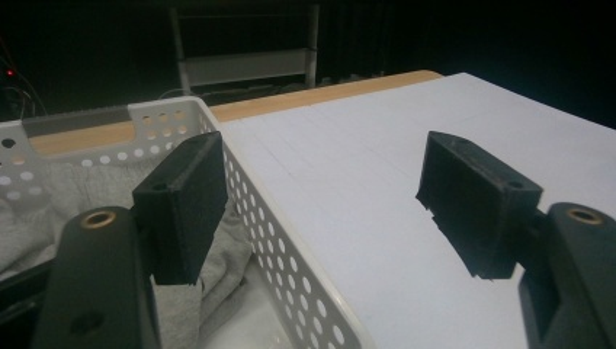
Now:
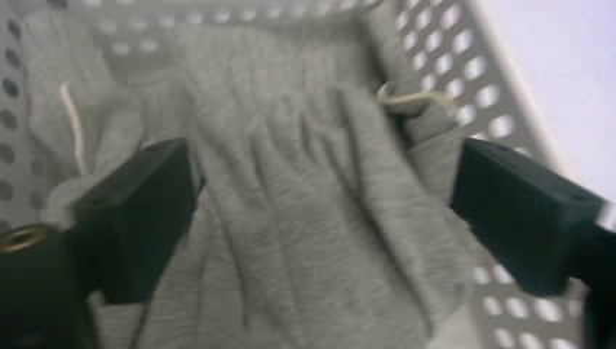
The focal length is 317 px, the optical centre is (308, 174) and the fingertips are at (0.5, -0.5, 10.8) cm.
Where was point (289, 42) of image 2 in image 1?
[133, 171]
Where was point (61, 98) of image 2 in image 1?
out of view
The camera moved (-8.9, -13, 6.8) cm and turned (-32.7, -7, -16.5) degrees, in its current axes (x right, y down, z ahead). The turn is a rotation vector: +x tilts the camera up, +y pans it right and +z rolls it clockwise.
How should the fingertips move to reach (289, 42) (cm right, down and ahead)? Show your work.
Match in image 1: (133, 171)
Lens distortion: small
Corrected for the turn = (133, 171) rotated by (32.7, 7, 16.5) degrees = (185, -83)
Disparity in y = -83 - 42 = -125 px
Pixels from centre = -83 - 174 = -257 px
Depth = (focal length · move down - pixels from centre · move ahead) / disparity = (317 · (-13) - (-257) · 6.8) / (-125) = (-4121 - (-1747.6)) / (-125) = -2373.4 / (-125) = 19.0 cm
Right of the camera = (x - centre x) · depth / focal length = (289 - 308) · 19.0 / 317 = -1.1 cm
Down from the camera = (y - centre y) · depth / focal length = (42 - 174) · 19.0 / 317 = -7.9 cm
From the fingertips = (right, down, depth) - fingertips = (-1.1, -7.9, 19.0) - (0.5, -0.5, 10.8) = (-1.6, -7.4, 8.2) cm
Between the fingers? no
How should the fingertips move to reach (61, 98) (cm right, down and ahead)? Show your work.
Match in image 1: out of view, so can't triangulate
Estimated depth ≈ 12.5 cm
Right of the camera ≈ -9.9 cm
Down from the camera ≈ -3.1 cm
From the fingertips = (right, down, depth) - fingertips = (-9.9, -3.1, 12.5) - (0.5, -0.5, 10.8) = (-10.4, -2.6, 1.7) cm
Between the fingers? no
